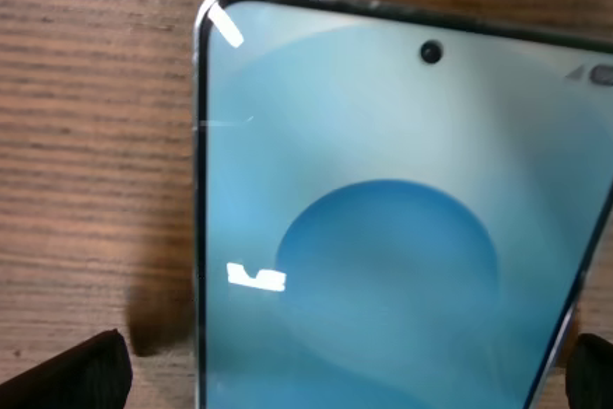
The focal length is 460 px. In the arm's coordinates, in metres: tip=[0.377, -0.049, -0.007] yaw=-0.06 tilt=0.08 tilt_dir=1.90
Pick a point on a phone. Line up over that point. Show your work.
Phone: pixel (420, 137)
Spot straight below the gripper: (350, 351)
Offset right in the picture ≈ 0.012 m
Offset up in the picture ≈ 0.047 m
Picture right, in the arm's axes = (cos(yaw), sin(yaw)) = (cos(-0.06), sin(-0.06)) = (0.998, -0.060)
Picture up, in the arm's axes = (-sin(yaw), cos(yaw)) = (0.060, 0.998)
Move = offset right × picture right + offset up × picture up = 0.012 × (0.998, -0.060) + 0.047 × (0.060, 0.998) = (0.015, 0.046) m
Target = tip + move = (0.377, -0.049) + (0.015, 0.046) = (0.392, -0.003) m
Length of the move = √(0.015² + 0.046²) = 0.048 m
Lined up to begin with (within 0.02 m)? 0.048 ≥ 0.02, so no
